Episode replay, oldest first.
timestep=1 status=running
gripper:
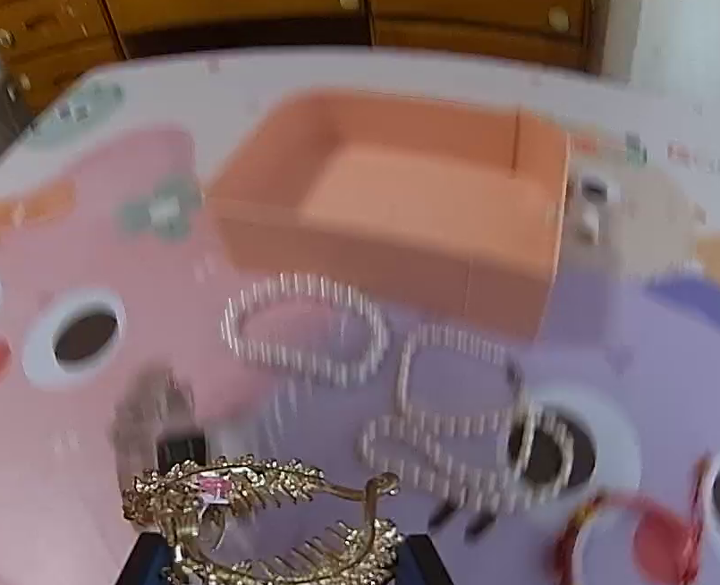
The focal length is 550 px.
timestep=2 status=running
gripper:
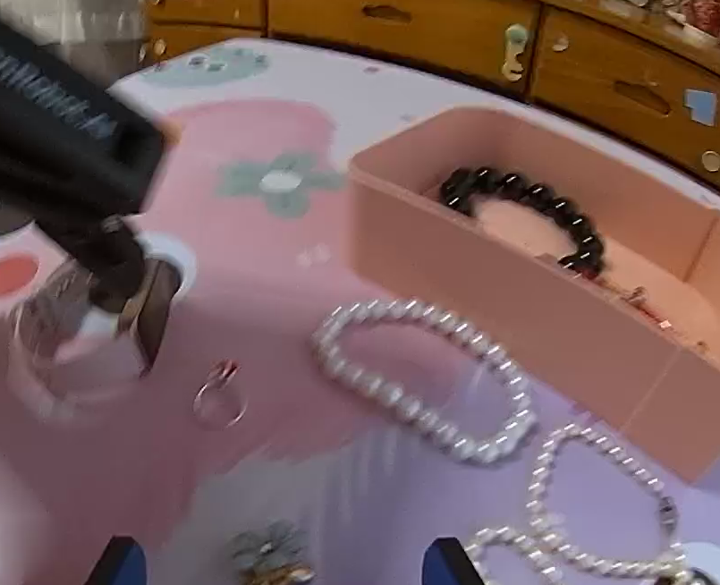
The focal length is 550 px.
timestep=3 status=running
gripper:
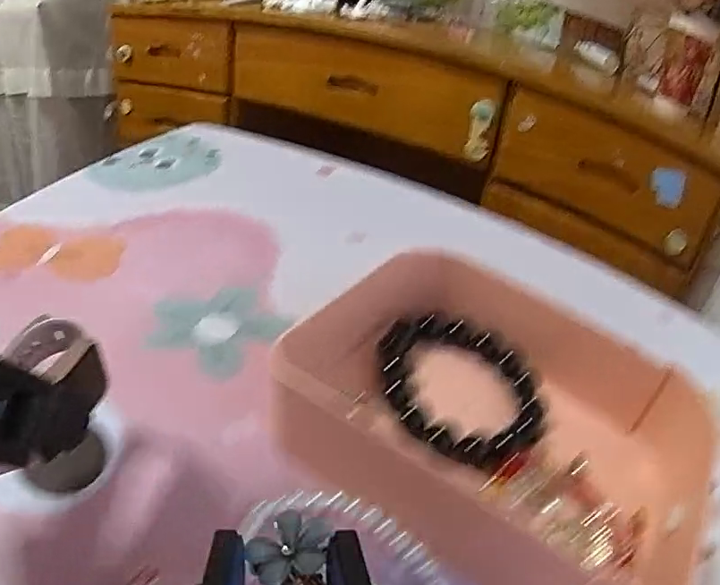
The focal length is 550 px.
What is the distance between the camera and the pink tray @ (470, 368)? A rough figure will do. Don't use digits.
twenty-eight centimetres
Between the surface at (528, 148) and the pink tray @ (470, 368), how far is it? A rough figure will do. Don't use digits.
fifty-eight centimetres
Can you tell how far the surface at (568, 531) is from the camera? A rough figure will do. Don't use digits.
twenty centimetres
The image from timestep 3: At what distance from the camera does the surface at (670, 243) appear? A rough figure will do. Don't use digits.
seventy-one centimetres
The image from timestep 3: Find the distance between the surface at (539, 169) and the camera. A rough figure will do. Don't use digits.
seventy-seven centimetres
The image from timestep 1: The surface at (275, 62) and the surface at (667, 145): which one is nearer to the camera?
the surface at (667, 145)
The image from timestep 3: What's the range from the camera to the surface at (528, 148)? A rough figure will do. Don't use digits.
seventy-seven centimetres
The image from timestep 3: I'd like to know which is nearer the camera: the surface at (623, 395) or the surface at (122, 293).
the surface at (623, 395)
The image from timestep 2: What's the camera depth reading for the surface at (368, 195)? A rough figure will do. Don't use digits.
twenty-one centimetres
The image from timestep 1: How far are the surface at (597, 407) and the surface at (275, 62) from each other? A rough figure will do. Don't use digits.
forty-one centimetres
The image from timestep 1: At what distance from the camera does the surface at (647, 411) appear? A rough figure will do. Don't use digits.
twenty-three centimetres
